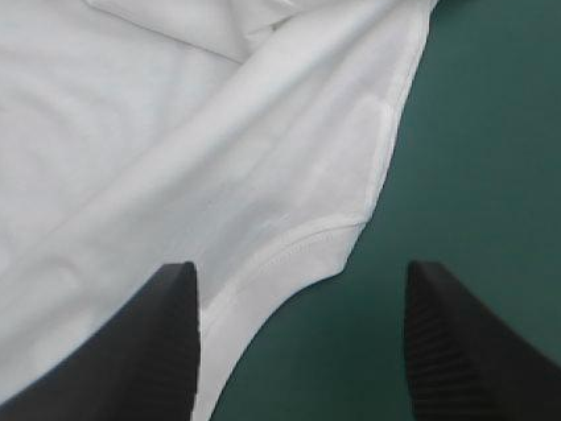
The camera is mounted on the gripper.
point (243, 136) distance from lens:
13.3 in
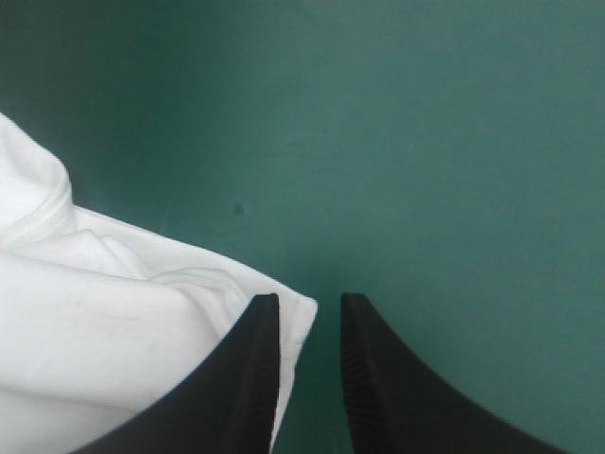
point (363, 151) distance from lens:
8.3 in
